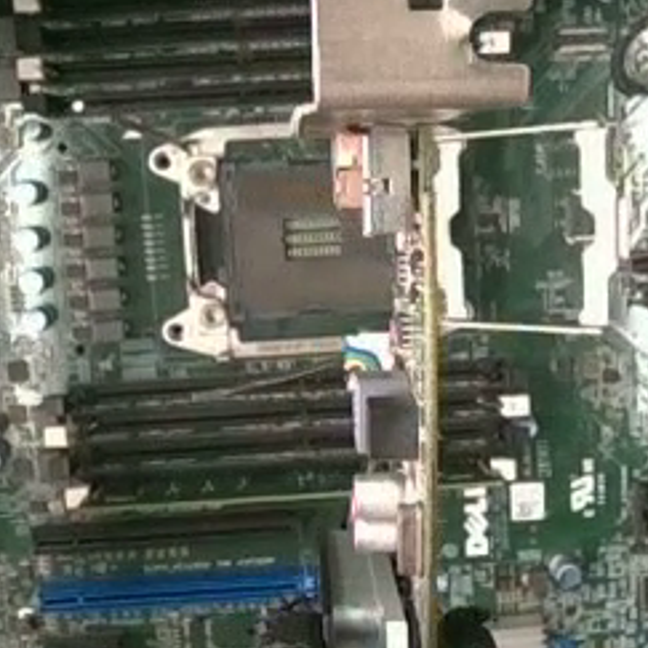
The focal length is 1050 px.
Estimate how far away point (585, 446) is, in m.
0.358
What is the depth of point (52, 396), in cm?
34.3
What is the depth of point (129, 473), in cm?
34.9
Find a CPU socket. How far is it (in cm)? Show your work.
Pixel: (286, 278)
Opposite edges: (264, 126), (282, 355)
Size in pixels = sqrt((282 - 264)^2 + (355 - 126)^2) = 230 px
Physical size: about 7.5 cm
Depth = focal length * physical size / size in pixels = 1050 * 7.5 / 230 = 34.2 cm
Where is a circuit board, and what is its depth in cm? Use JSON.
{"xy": [110, 348], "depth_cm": 34.8}
